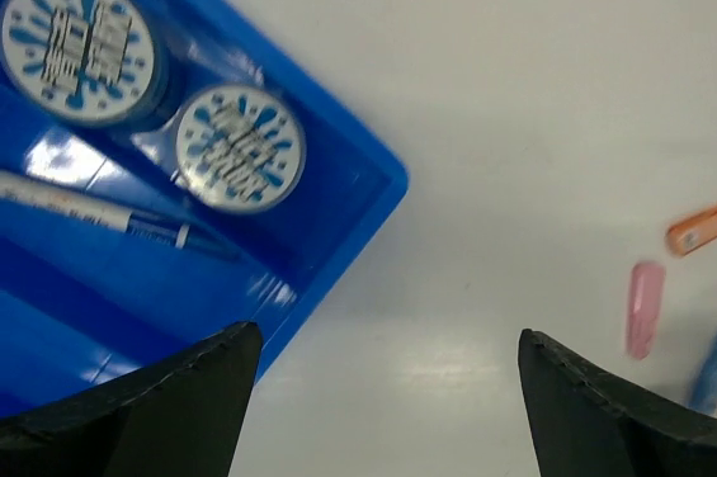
- the orange capsule at (694, 231) distance from fingertips (m): 0.37
- gripper lateral delta to the blue tray at (99, 302) (m): left by 0.18
- the blue tray at (99, 302) approach depth from fingertips (m): 0.10
- distance camera to the pink capsule at (650, 273) (m): 0.42
- the pink capsule at (650, 273) L-R distance from jaws (m): right by 0.21
